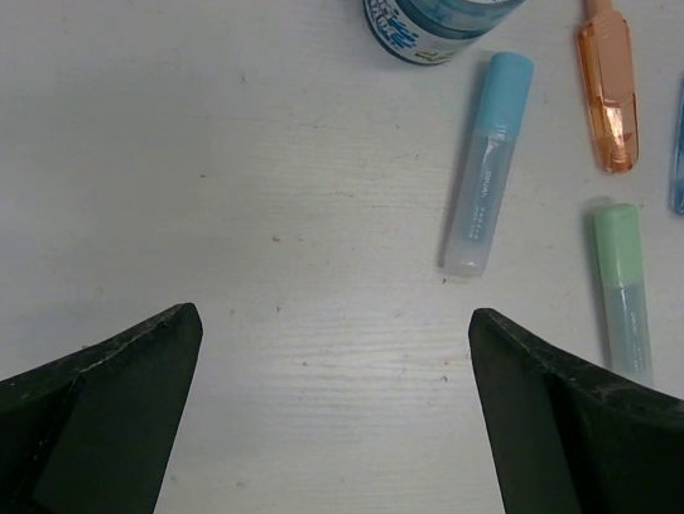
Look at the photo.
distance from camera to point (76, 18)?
That's 23.3 cm.
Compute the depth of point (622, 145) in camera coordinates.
Around 27.7 cm.
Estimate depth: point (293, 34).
25.0 cm or so.
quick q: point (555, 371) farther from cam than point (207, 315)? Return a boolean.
False
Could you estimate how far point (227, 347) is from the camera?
Somewhere near 25.6 cm.
